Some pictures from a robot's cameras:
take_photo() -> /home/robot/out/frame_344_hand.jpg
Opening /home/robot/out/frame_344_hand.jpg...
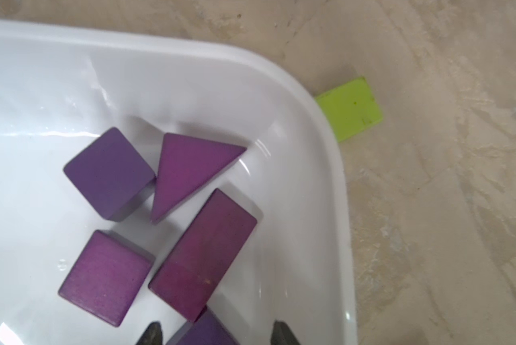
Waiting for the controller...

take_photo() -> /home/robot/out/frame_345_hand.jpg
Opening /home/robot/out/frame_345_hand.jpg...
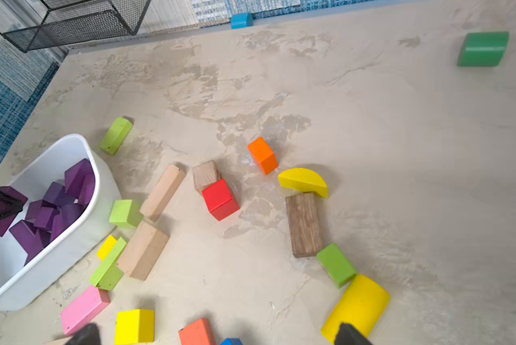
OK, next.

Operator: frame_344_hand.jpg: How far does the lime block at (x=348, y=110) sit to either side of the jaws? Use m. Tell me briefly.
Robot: 0.080 m right, approximately.
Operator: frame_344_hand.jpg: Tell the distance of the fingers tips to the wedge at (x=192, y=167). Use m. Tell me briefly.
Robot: 0.072 m away.
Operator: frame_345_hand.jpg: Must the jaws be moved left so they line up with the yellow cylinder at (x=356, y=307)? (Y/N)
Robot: N
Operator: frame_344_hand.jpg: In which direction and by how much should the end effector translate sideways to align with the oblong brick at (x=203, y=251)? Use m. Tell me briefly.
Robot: Maybe 0.009 m left.
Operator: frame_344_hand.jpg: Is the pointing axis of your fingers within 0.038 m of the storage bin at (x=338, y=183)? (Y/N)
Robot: N
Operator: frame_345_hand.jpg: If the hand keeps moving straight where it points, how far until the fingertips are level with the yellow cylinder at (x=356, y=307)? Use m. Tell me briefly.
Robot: About 0.095 m, forward only.
